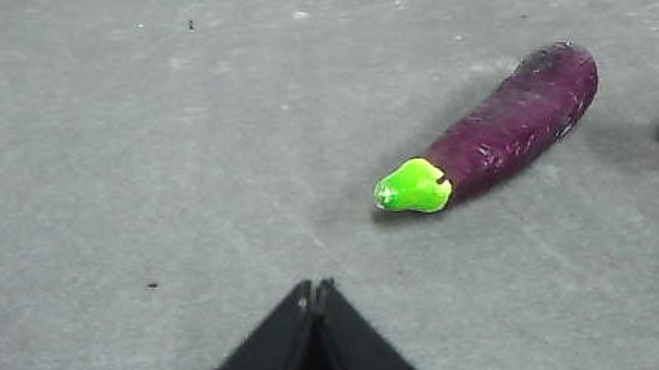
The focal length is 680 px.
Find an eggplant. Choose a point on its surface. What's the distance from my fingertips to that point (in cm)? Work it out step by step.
Where the fingertips would meet: pixel (313, 303), depth ~ 13.3 cm
Eggplant: pixel (505, 126), depth ~ 31.5 cm
Ahead = object depth - fingertip depth = 31.5 - 13.3 = 18.2 cm
Right of the fingertips ~ 8.9 cm
Down from the fingertips ~ -4.5 cm
Straight-line distance = sqrt(ahead**2 + right**2 + down**2) = sqrt(18.2**2 + 8.9**2 + (-4.5)**2) = 20.8 cm
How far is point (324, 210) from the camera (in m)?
0.308
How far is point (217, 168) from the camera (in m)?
0.332
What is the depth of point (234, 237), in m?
0.292
